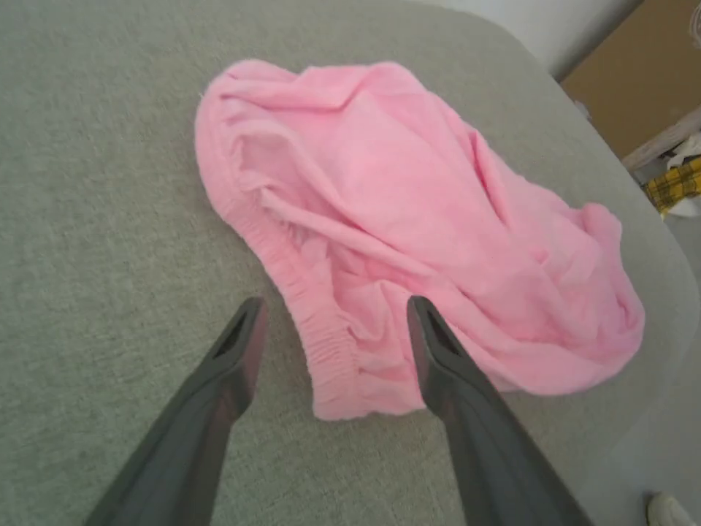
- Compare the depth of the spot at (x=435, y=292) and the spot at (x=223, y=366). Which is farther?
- The spot at (x=435, y=292).
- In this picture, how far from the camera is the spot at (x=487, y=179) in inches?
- About 8.0 inches.
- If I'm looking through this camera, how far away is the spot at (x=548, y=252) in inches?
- About 7.8 inches.
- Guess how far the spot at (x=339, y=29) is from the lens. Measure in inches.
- About 12.1 inches.
